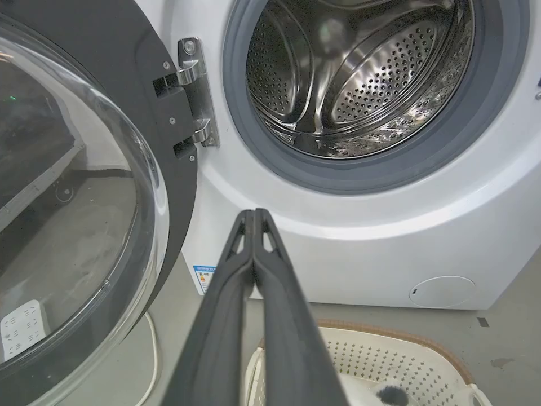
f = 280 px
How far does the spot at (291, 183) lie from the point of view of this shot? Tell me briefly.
From the viewpoint of this photo, the spot at (291, 183) is 0.436 m away.
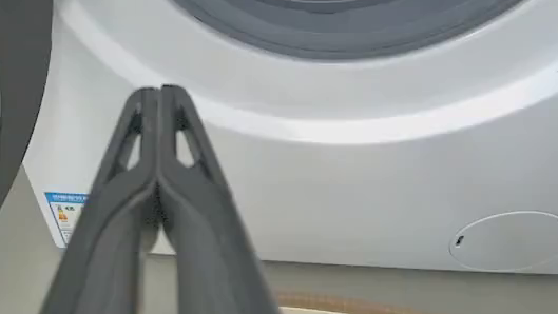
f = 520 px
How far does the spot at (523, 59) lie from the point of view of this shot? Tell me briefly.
From the viewpoint of this photo, the spot at (523, 59) is 0.452 m away.
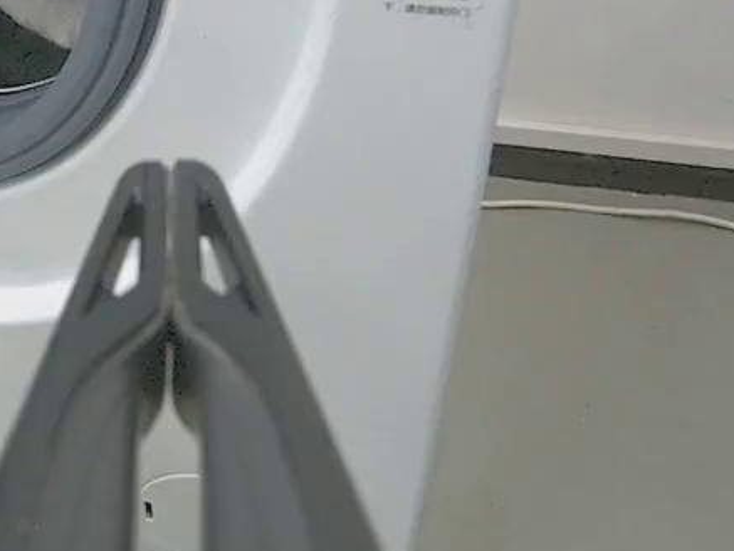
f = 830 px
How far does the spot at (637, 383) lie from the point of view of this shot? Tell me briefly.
From the viewpoint of this photo, the spot at (637, 383) is 0.792 m away.
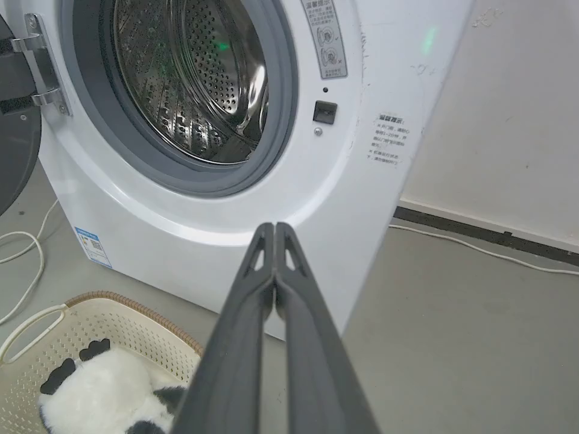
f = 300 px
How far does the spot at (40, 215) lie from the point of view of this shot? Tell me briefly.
From the viewpoint of this photo, the spot at (40, 215) is 0.830 m away.
